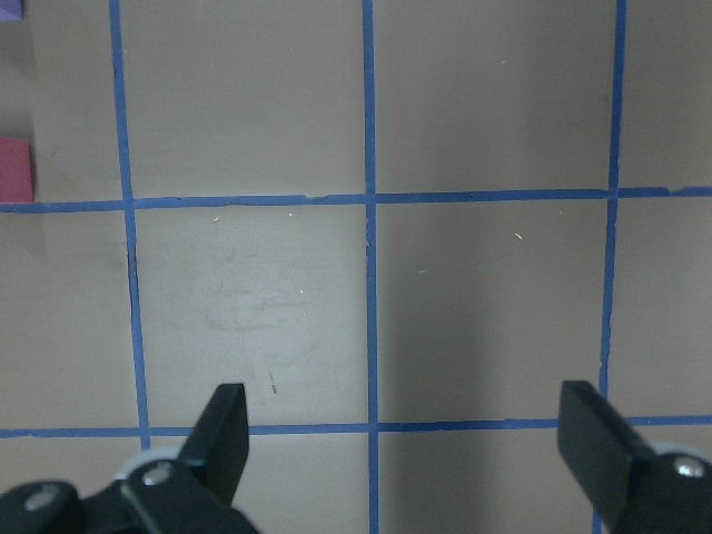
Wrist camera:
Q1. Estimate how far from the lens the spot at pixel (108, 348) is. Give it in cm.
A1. 52.4

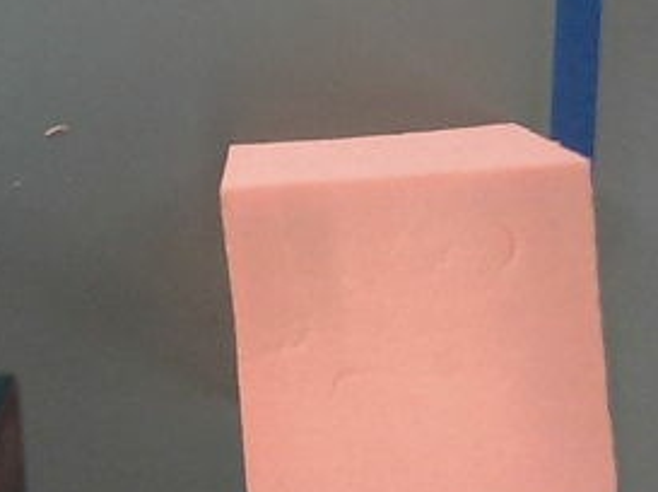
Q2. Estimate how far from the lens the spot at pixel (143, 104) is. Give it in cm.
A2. 23.5

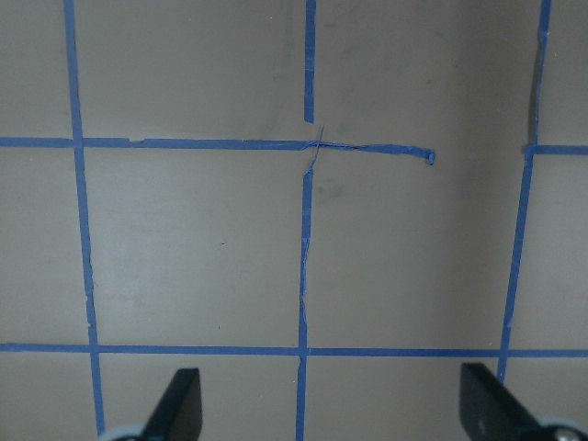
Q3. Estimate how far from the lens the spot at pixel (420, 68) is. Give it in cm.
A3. 44.0

